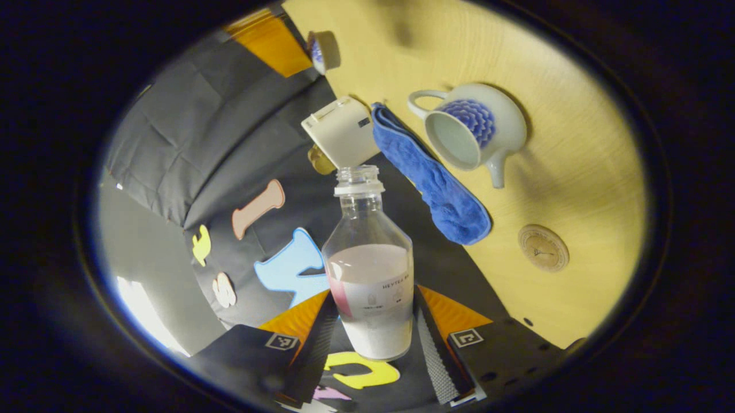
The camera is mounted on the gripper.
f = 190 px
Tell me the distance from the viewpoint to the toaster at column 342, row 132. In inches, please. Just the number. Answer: 16.2
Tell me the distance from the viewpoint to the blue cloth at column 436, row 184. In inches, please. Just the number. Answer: 14.3
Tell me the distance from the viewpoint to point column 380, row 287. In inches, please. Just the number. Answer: 3.7
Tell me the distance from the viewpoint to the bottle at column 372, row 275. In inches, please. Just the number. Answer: 3.7
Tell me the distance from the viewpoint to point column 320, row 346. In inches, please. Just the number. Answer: 2.8
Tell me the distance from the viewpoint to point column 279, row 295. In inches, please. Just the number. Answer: 22.0
